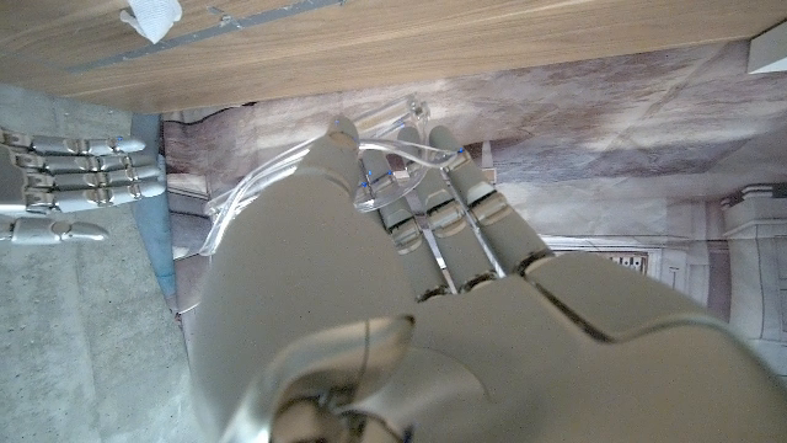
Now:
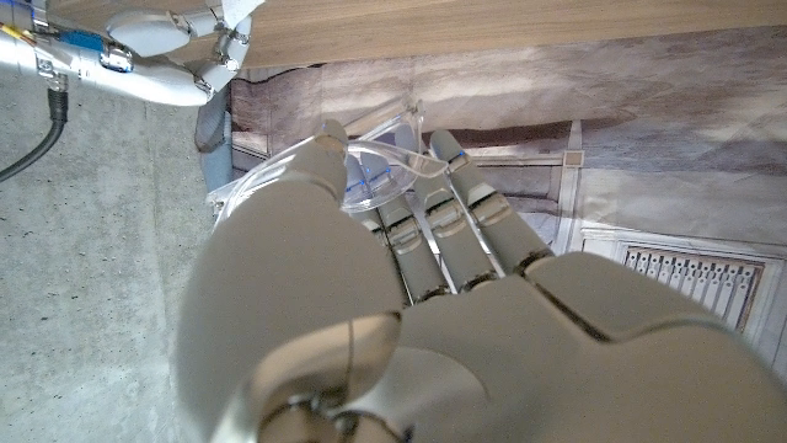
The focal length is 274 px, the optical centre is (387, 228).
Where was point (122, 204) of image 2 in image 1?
[33, 265]
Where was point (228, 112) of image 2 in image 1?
[161, 155]
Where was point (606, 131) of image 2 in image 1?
[511, 149]
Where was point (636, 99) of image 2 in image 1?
[531, 119]
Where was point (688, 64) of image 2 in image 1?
[566, 88]
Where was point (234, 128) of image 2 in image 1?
[168, 171]
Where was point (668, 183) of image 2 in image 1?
[566, 191]
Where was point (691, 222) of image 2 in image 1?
[588, 223]
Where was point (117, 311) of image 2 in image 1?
[29, 388]
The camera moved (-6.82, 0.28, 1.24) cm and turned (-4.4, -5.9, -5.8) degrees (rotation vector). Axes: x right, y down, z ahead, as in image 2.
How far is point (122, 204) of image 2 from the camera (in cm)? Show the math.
Same point in image 1: (33, 265)
Lens distortion: small
Corrected for the turn = (33, 265) rotated by (4.4, 5.9, 5.8) degrees = (100, 210)
Parallax in x = 100 − 122 = -22 px
Pixels from centre = 100 − 387 = -287 px
Depth = (focal length × move right − pixels from centre × move ahead) / parallax = (274 × (-6.82) − (-287) × 1.24) / (-22) = (-1868.68 − (-355.88)) / (-22) = -1512.8 / (-22) = 68.8 cm
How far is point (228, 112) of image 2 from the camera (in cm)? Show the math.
Same point in image 1: (161, 155)
Lens distortion: small, but non-square pixels can throw off triangulation
Estimated depth ≈ 84.1 cm
